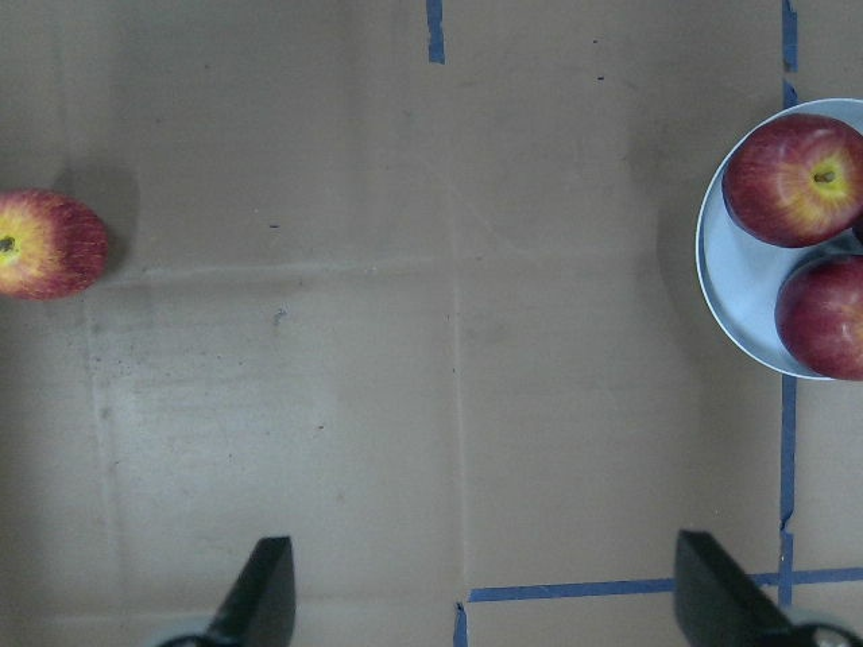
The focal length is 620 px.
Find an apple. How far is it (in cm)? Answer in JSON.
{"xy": [51, 236], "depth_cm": 36.1}
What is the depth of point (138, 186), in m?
0.416
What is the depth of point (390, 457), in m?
0.436
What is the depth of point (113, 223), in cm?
41.8
